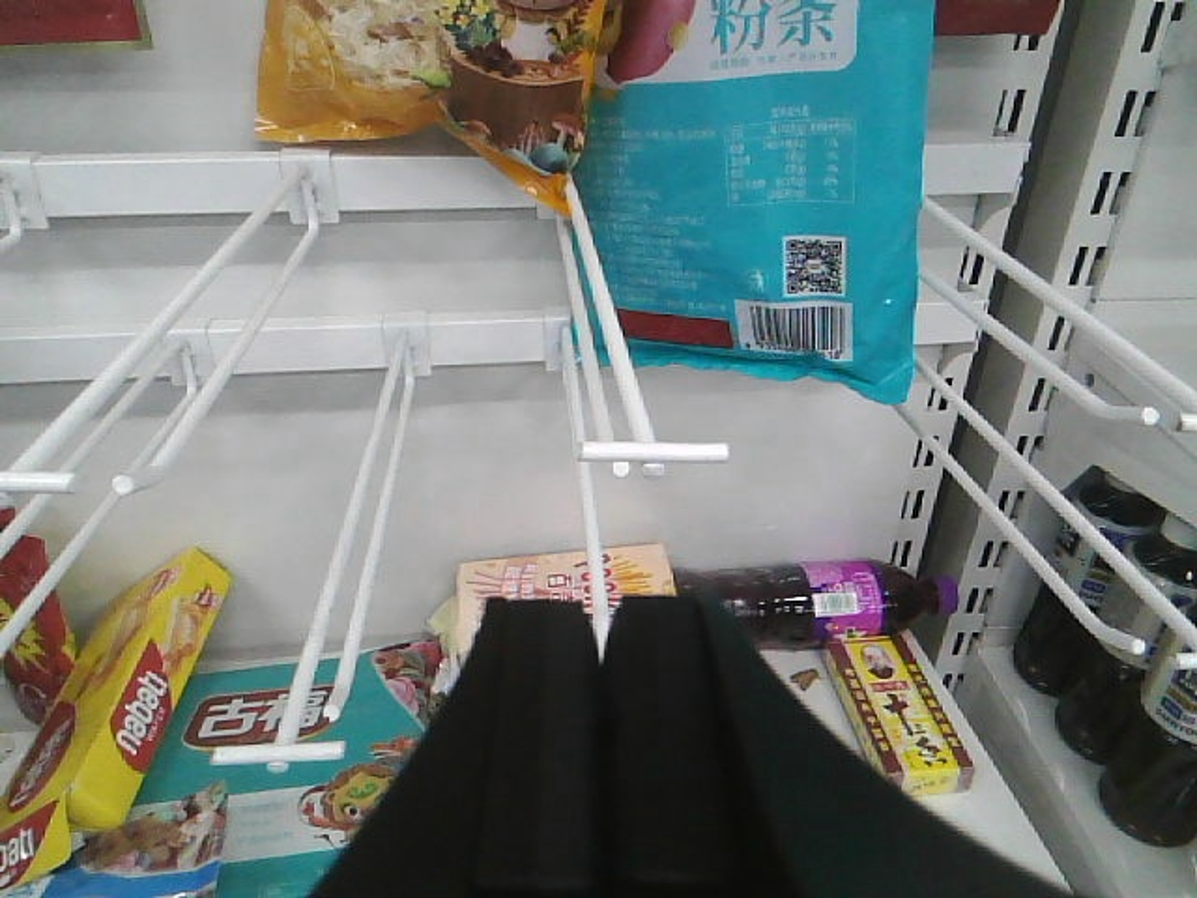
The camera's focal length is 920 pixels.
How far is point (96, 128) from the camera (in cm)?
48.3
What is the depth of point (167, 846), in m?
0.459
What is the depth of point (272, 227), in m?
0.520
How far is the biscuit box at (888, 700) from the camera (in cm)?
63.1
